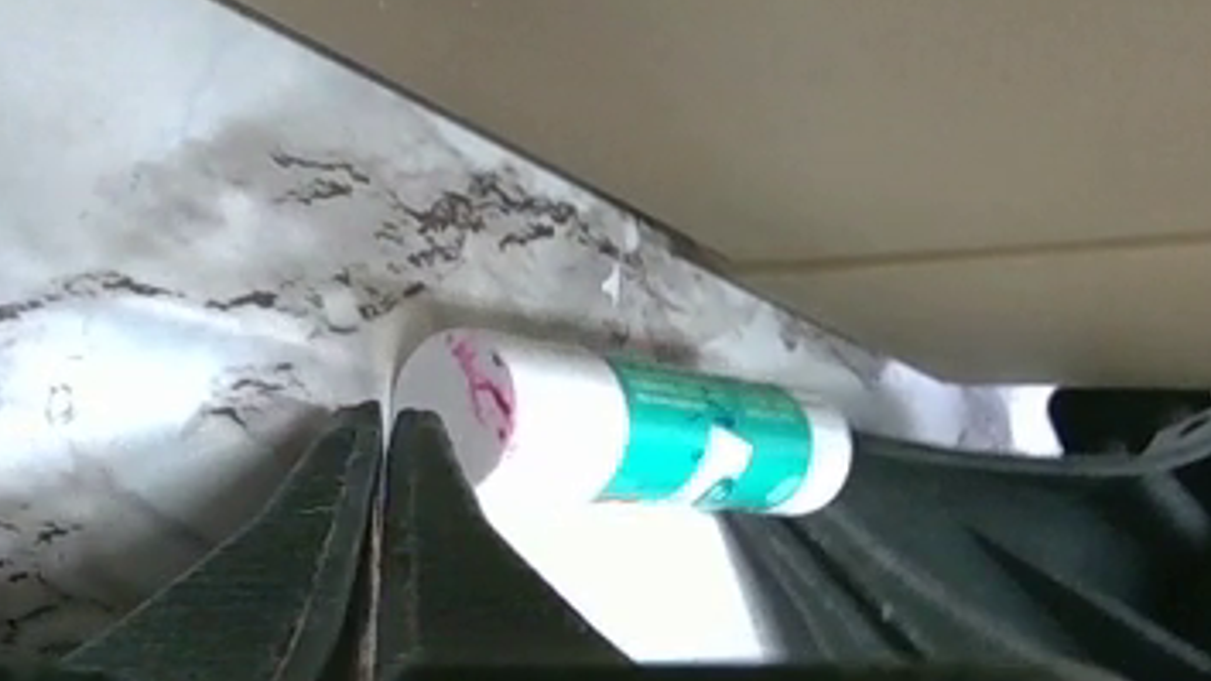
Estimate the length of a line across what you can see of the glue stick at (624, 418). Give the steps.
Physical span ≈ 1.7 cm
Edges: (609, 496), (635, 362)
Span in pixels = √((635 − 609)² + (496 − 362)²) = 136 px
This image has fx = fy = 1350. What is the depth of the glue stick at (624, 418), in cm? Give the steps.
Depth = focal length × physical span ÷ span in pixels = 1350 × 1.7 ÷ 136 = 16.9 cm
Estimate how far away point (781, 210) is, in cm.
18.0
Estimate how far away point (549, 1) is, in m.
0.127
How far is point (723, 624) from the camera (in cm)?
22.2
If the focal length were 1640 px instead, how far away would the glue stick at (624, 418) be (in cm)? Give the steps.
Depth = focal length × physical span ÷ span in pixels = 1640 × 1.7 ÷ 136 = 20.5 cm
